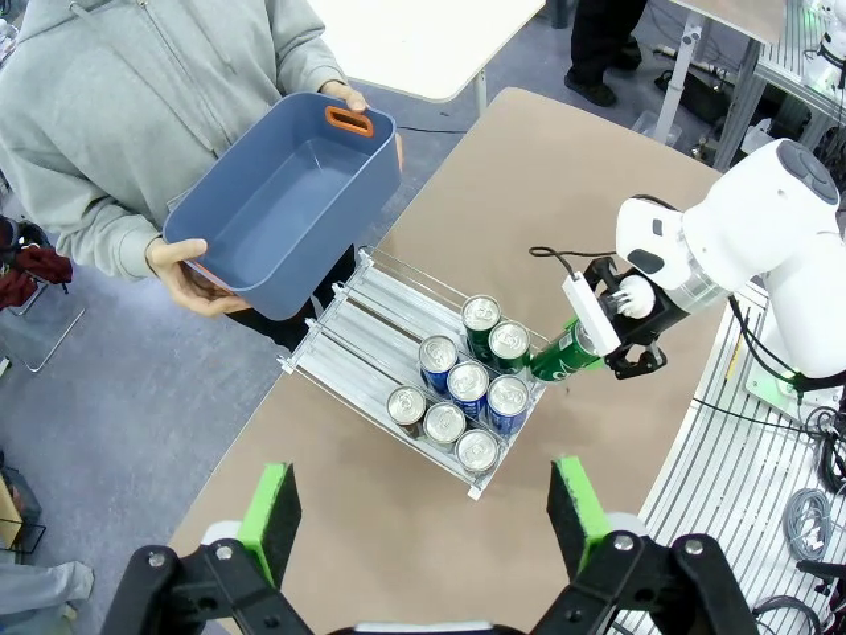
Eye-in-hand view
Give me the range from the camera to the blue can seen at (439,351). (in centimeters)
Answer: 60 centimeters
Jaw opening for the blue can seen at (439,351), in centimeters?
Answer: 4 centimeters
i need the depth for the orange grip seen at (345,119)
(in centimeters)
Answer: 58 centimeters
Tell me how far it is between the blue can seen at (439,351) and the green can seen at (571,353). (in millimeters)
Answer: 165 millimeters
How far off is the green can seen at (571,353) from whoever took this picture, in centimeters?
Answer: 54 centimeters
